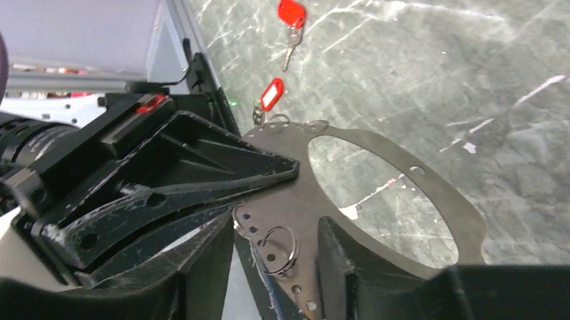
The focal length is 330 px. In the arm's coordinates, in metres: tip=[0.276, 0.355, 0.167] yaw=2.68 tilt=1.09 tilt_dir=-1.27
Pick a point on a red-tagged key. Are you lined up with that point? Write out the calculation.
Red-tagged key: pixel (272, 94)
Spot straight below the gripper: (450, 184)
Error right in the picture ≈ -0.214 m
Error up in the picture ≈ 0.077 m
Picture right, in the arm's axes = (cos(yaw), sin(yaw)) = (cos(2.68), sin(2.68)) = (-0.895, 0.445)
Picture up, in the arm's axes = (-sin(yaw), cos(yaw)) = (-0.445, -0.895)
Move = error right × picture right + error up × picture up = -0.214 × (-0.895, 0.445) + 0.077 × (-0.445, -0.895) = (0.157, -0.164) m
New position = tip + move = (0.276, 0.355) + (0.157, -0.164) = (0.433, 0.191) m
Distance to move = √(0.157² + (-0.164)²) = 0.227 m
Lined up (within 0.02 m)? 0.227 ≥ 0.02, so no
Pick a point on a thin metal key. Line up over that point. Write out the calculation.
Thin metal key: pixel (295, 32)
Spot straight below the gripper: (450, 184)
Error right in the picture ≈ -0.172 m
Error up in the picture ≈ 0.138 m
Picture right, in the arm's axes = (cos(yaw), sin(yaw)) = (cos(2.68), sin(2.68)) = (-0.895, 0.445)
Picture up, in the arm's axes = (-sin(yaw), cos(yaw)) = (-0.445, -0.895)
Move = error right × picture right + error up × picture up = -0.172 × (-0.895, 0.445) + 0.138 × (-0.445, -0.895) = (0.093, -0.200) m
New position = tip + move = (0.276, 0.355) + (0.093, -0.200) = (0.369, 0.155) m
Distance to move = √(0.093² + (-0.200)²) = 0.221 m
Already lined up (within 0.02 m)? 0.221 ≥ 0.02, so no
